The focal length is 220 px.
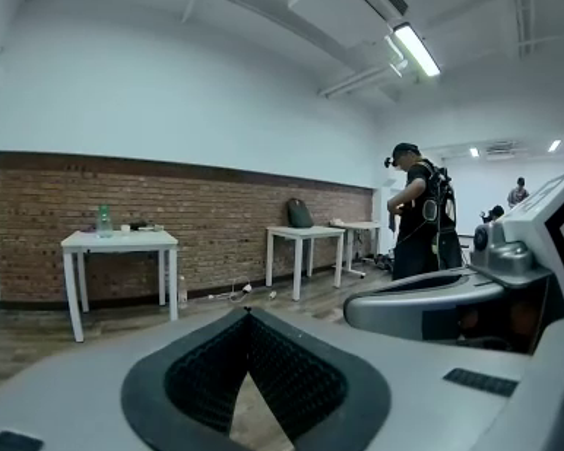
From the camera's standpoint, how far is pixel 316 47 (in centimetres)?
248.5

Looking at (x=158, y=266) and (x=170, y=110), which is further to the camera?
(x=158, y=266)

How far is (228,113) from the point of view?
2.194 meters

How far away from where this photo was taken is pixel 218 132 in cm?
214.2

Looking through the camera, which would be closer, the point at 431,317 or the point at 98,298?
the point at 431,317

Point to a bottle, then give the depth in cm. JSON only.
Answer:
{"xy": [103, 221], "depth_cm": 130.8}

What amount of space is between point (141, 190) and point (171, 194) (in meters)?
0.309

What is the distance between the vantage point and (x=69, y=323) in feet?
4.254

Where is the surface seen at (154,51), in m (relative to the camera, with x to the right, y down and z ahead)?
(-1.224, -1.733, 1.574)

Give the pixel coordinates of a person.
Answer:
(418, 215)

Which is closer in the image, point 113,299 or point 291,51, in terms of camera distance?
point 113,299

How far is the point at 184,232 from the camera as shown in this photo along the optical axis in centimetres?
214.8

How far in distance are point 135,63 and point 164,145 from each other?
0.889 meters

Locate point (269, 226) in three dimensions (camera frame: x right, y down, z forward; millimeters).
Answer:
(-157, 21, 2845)

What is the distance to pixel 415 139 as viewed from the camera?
379.6 cm

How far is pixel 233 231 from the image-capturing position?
99.08 inches

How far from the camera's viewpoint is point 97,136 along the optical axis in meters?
1.396

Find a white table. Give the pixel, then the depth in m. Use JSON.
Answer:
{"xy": [119, 244], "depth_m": 1.275}

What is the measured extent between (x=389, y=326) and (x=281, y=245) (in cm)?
285.9

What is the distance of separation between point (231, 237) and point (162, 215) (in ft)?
2.711
